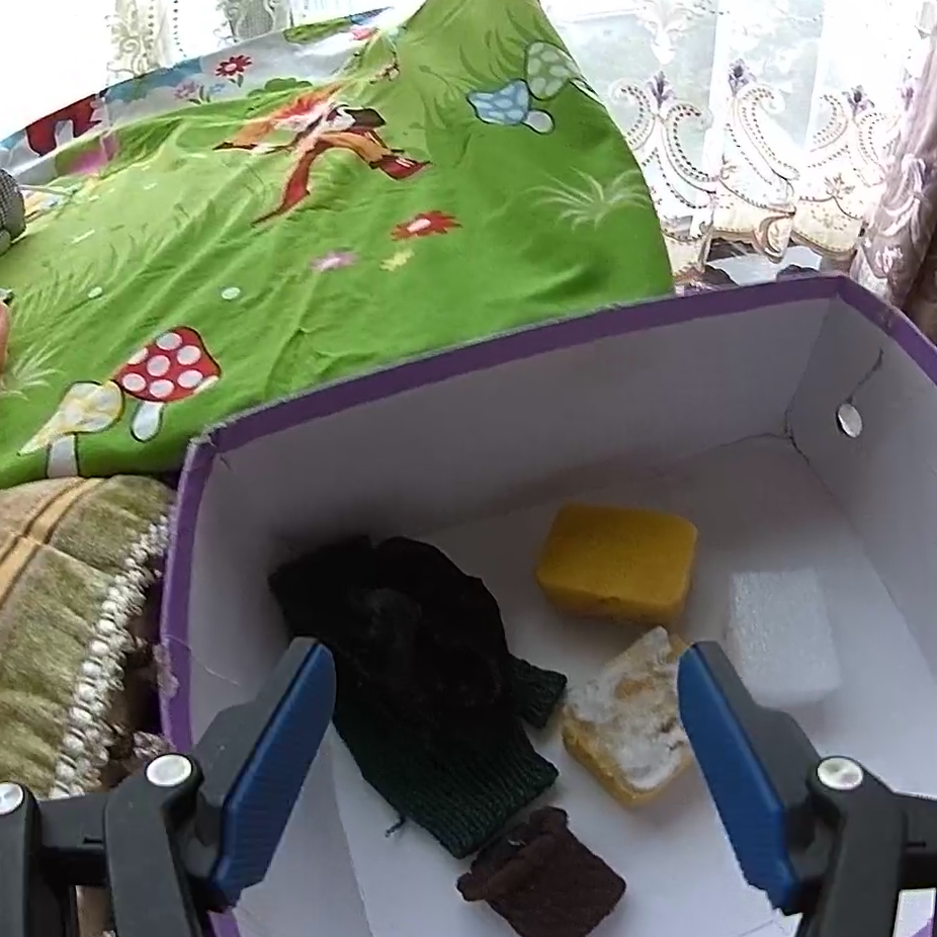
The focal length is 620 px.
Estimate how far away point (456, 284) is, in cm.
27.1
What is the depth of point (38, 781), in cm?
10.8
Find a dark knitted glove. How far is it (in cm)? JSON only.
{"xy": [437, 663], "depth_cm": 23.6}
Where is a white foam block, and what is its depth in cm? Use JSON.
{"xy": [785, 637], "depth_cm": 24.8}
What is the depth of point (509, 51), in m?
0.34
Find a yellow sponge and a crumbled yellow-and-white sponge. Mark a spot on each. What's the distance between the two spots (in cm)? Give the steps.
Yellow sponge: pixel (618, 562), depth: about 26.8 cm
Crumbled yellow-and-white sponge: pixel (628, 714), depth: about 23.2 cm
Difference in the image plane: about 5.8 cm
Depth difference = 26.8 - 23.2 = 3.6 cm
Distance = sqrt(difference in the image plane^2 + depth difference^2) = sqrt(5.8^2 + 3.6^2) = 6.8 cm
